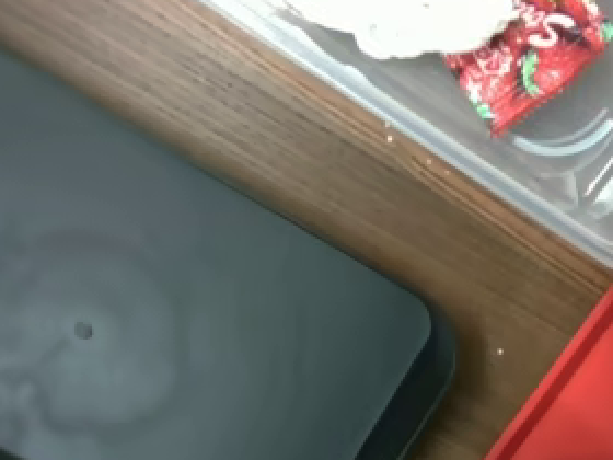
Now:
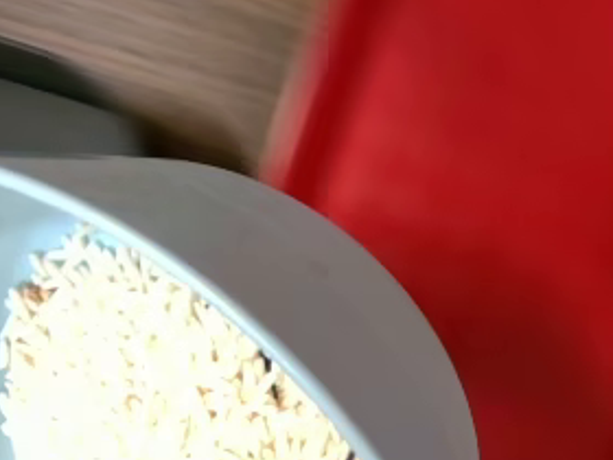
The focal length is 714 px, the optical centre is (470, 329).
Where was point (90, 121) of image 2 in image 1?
[394, 293]
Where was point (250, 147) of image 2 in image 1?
[490, 332]
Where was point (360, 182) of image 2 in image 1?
[555, 372]
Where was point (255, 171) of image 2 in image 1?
[488, 347]
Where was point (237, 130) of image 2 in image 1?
[486, 319]
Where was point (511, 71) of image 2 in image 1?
out of view
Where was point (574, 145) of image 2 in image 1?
out of view
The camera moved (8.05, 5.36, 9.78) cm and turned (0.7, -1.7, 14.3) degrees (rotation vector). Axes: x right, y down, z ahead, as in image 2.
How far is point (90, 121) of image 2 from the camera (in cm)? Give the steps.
In image 1: (394, 293)
Lens distortion: small
Corrected for the turn = (394, 293) rotated by (-0.7, 1.7, -14.3) degrees = (410, 319)
Shift in x = 410 − 90 = 320 px
Pixels from centre = 410 − 470 = -60 px
Depth = (focal length × move right − pixels from centre × move ahead) ÷ shift = (714 × 8.05 − (-60) × 9.78) ÷ 320 = (5747.7 − (-586.8)) ÷ 320 = 6334.5 ÷ 320 = 19.8 cm
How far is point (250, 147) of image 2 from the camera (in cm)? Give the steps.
In image 1: (490, 332)
Lens distortion: small
Corrected for the turn = (490, 332) rotated by (-0.7, 1.7, -14.3) degrees = (512, 333)
Shift in x = 512 − 250 = 262 px
Pixels from centre = 512 − 470 = 42 px
Depth = (focal length × move right − pixels from centre × move ahead) ÷ shift = (714 × 8.05 − 42 × 9.78) ÷ 262 = (5747.7 − 410.76) ÷ 262 = 5336.94 ÷ 262 = 20.4 cm
